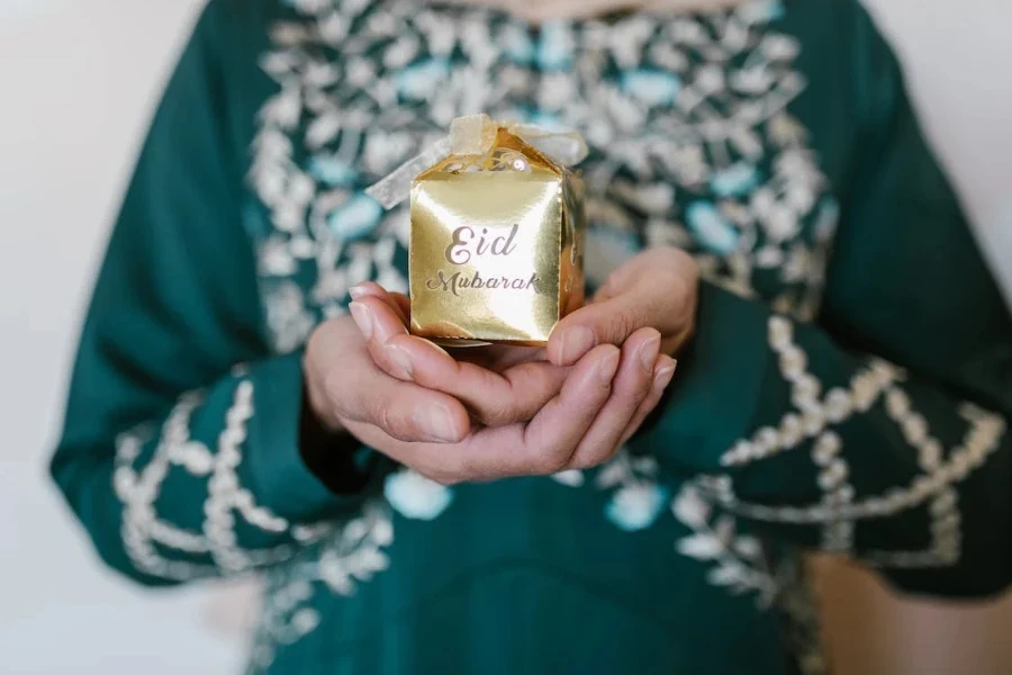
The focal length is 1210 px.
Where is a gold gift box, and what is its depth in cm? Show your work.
Location: (495, 246)
Endpoints: (470, 343), (522, 141)
Span in pixels = √((522 - 470)² + (343 - 141)²) = 209 px
True span ≈ 6.8 cm
Distance from the camera = focal length × true span / span in pixels = 1210 × 6.8 / 209 = 39.4 cm
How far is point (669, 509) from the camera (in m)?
0.507
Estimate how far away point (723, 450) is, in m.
0.465
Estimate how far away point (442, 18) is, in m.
0.560
